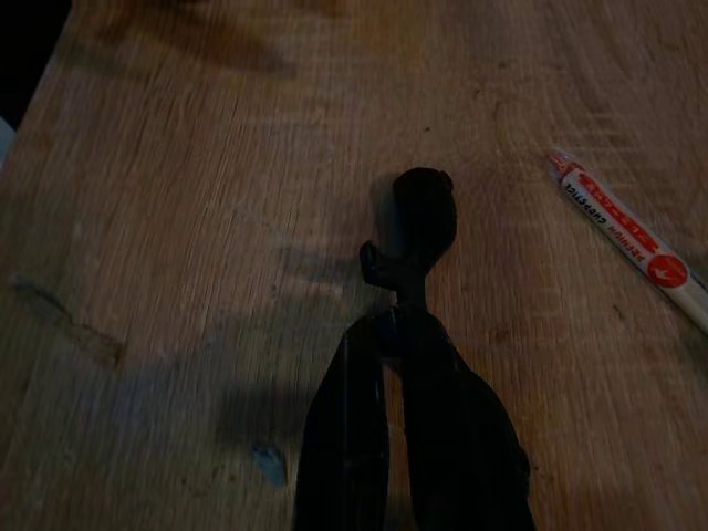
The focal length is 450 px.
Query: What's the camera depth reading for the surface at (371, 279)?
Result: ~14.4 centimeters.
Query: What's the camera depth reading for the surface at (76, 437)?
Result: ~14.0 centimeters.
Query: What's the camera depth reading for the surface at (376, 216)?
Result: ~17.9 centimeters.
Query: What's the camera depth reading for the surface at (435, 172)?
Result: ~16.8 centimeters.
